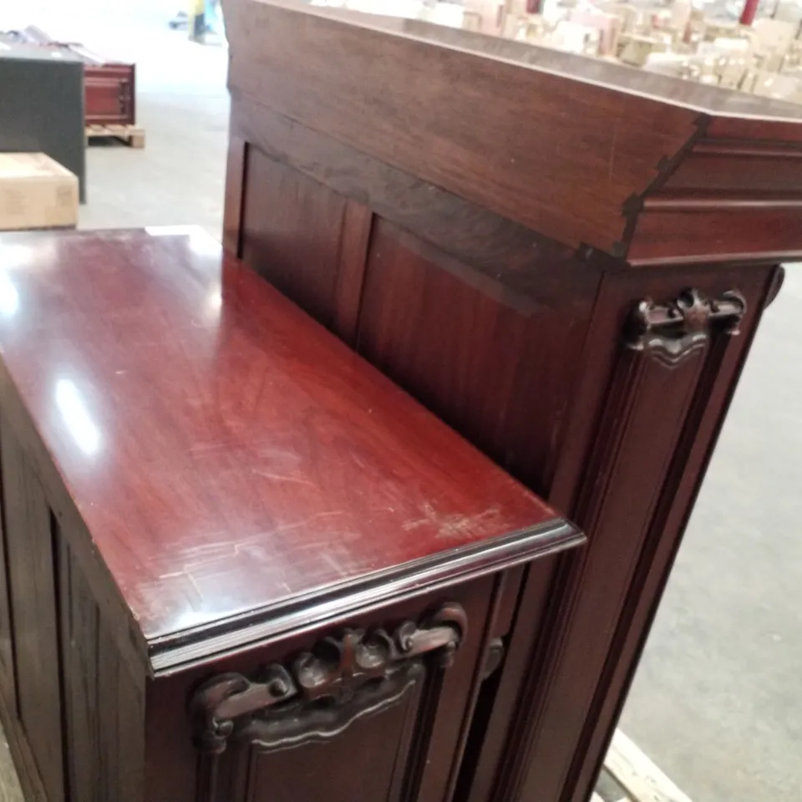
The depth of the carved wooden ornament at (322, 686) is 132 cm.
Based on the photo, the length of the carved wooden ornament at (322, 686) is estimated at 30 cm.
